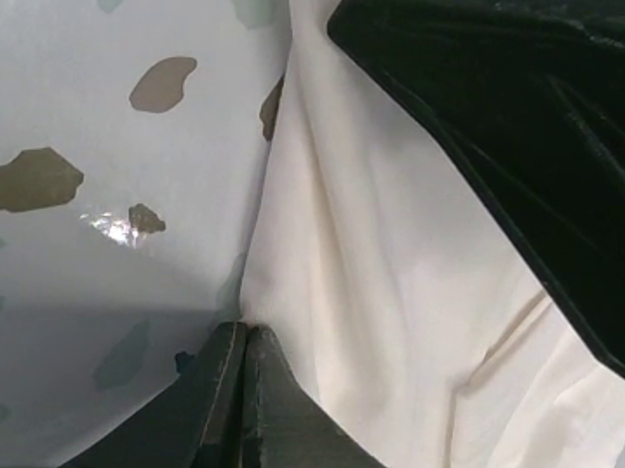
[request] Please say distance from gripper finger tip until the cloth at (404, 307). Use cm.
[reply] approx 4.8 cm
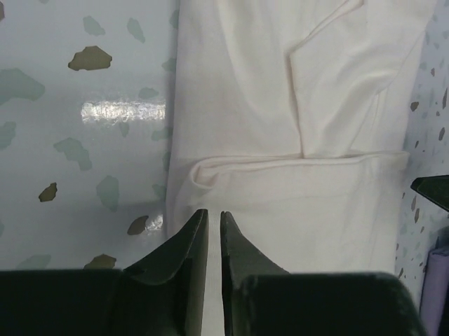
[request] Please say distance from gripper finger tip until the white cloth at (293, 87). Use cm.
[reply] approx 11.2 cm
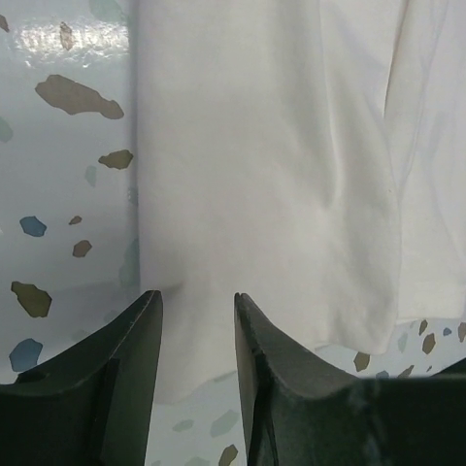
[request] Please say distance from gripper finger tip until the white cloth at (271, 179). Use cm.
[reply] approx 7.1 cm
